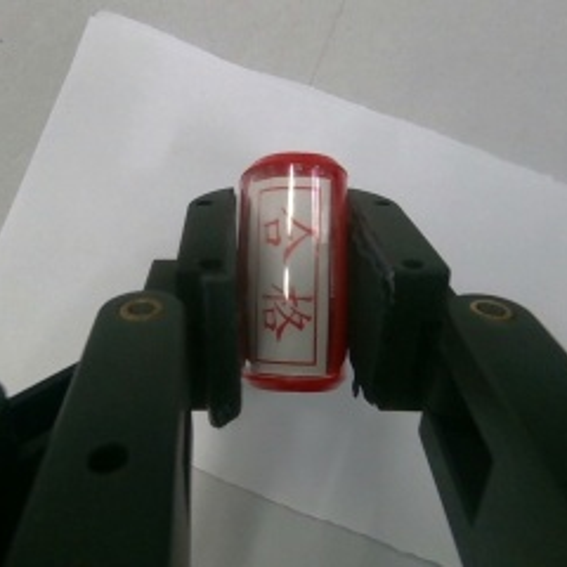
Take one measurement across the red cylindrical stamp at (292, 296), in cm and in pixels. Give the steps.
Real span ≈ 4.7 cm
Edges: (292, 154), (292, 390)
Span in pixels = 390 − 154 = 236 px
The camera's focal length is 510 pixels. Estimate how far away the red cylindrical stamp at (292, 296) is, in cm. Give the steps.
Depth = focal length × real span ÷ span in pixels = 510 × 4.7 ÷ 236 = 10.2 cm
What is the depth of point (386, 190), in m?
0.14
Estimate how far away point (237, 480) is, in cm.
13.1
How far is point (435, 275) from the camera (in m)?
0.08
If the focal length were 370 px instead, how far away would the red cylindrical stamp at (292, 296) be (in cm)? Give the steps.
Depth = focal length × real span ÷ span in pixels = 370 × 4.7 ÷ 236 = 7.4 cm
